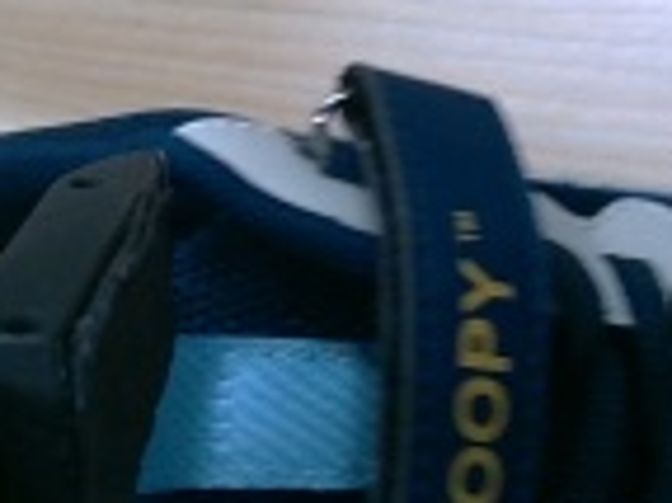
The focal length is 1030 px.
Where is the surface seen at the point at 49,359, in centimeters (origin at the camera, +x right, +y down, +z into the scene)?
(-1.9, 0.7, 6.9)

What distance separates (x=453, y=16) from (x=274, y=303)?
0.119 meters

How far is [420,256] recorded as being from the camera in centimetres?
12.3

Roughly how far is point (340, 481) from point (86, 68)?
0.449ft

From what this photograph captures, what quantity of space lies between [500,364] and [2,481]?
0.220 feet

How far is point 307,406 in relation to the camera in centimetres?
13.0

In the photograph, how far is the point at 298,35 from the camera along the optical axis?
227mm

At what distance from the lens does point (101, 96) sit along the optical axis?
0.762 feet

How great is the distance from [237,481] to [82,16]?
151 millimetres

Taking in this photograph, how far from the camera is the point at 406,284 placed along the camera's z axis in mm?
121

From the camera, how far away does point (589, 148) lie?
0.690ft

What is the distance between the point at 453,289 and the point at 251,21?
0.126 m

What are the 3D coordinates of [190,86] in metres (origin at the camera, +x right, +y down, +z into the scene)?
(-0.033, -0.038, 0.229)

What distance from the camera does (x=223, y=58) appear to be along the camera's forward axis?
0.229 meters

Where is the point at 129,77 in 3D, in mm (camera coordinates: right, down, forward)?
(-47, -40, 233)

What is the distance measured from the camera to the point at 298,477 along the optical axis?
0.126 metres

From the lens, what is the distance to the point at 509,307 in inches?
4.91
